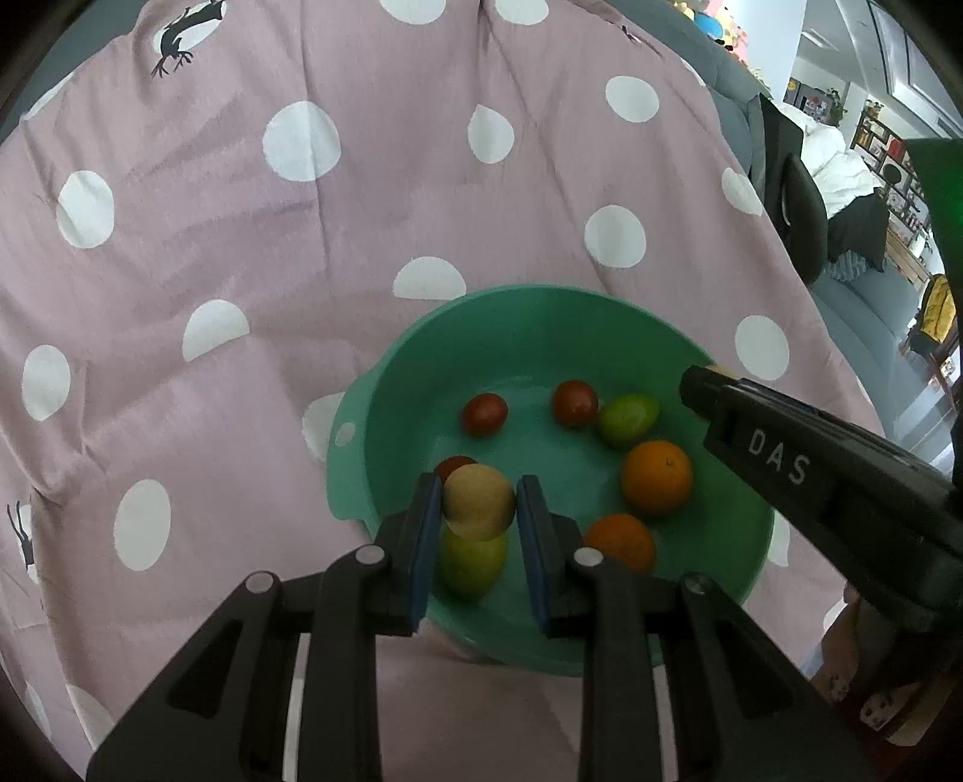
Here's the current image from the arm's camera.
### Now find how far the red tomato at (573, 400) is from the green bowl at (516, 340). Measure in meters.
0.051m

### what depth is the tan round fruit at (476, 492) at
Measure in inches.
4.5in

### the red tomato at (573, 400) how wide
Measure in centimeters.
2.9cm

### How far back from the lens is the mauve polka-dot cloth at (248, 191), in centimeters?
21.1cm

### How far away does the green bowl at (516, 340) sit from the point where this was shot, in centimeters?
22.6cm

